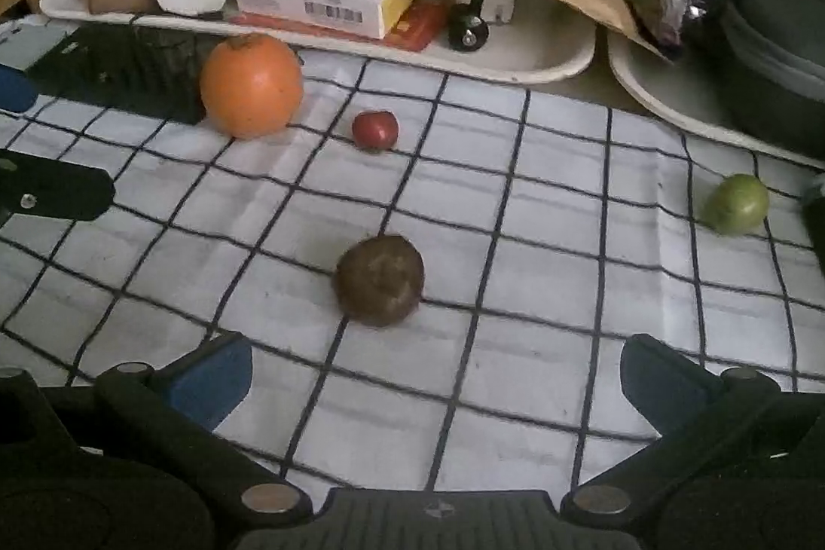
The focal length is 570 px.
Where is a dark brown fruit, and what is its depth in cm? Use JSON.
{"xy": [380, 273], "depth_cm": 19.8}
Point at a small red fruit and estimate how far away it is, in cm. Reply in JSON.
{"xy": [376, 130], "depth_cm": 26.1}
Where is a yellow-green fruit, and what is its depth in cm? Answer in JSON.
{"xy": [736, 209], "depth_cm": 23.4}
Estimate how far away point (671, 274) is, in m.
0.228
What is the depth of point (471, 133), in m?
0.282
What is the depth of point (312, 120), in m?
0.282
